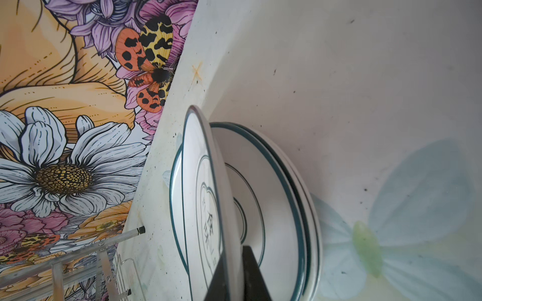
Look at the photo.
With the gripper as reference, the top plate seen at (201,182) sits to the left.
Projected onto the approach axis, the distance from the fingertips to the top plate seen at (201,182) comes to 0.09 metres.
